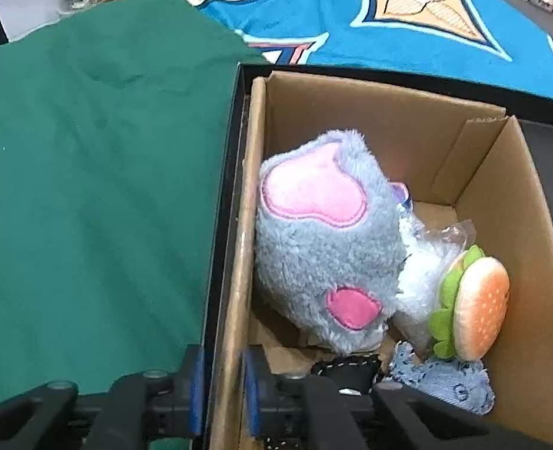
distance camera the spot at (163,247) approx. 28.9 cm
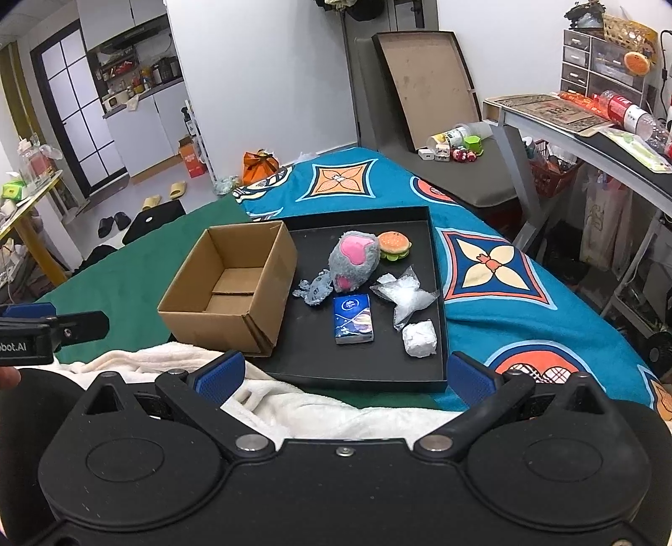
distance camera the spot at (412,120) approx. 88.1 cm
